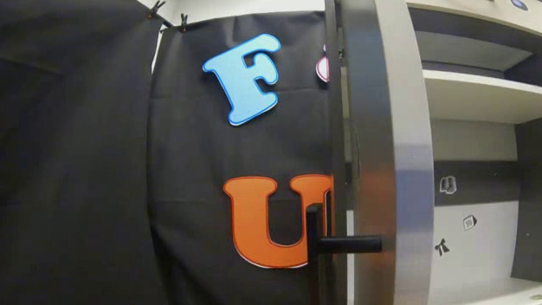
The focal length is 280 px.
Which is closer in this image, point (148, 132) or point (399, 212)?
point (399, 212)

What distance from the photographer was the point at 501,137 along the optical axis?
1.626 ft

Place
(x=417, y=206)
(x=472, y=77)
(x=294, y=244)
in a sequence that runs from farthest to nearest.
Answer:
(x=294, y=244), (x=472, y=77), (x=417, y=206)

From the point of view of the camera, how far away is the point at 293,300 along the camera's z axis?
727mm

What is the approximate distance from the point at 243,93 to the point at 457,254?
0.774m

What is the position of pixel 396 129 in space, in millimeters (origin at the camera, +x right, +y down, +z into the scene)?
(56, -13, 117)

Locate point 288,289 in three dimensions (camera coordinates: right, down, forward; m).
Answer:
(0.040, 0.463, 0.734)

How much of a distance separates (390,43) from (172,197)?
2.639 ft

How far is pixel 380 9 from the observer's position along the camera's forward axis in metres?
0.130

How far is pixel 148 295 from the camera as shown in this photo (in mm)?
679

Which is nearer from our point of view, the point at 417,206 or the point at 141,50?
the point at 417,206

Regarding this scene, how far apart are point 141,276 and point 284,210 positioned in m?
0.494

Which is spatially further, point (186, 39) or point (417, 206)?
point (186, 39)

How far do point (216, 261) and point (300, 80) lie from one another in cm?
67.3

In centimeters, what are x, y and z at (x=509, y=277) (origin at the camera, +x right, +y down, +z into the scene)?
(58.9, 33.6, 43.0)

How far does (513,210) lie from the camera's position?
0.461 meters

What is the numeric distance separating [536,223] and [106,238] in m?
1.064

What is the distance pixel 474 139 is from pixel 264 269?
698 mm

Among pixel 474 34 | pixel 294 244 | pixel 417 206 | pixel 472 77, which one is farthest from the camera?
pixel 294 244

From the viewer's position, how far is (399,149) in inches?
4.53

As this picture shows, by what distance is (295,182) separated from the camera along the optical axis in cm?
78.6

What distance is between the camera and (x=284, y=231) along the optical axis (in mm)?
766

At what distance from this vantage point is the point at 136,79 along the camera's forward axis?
793mm
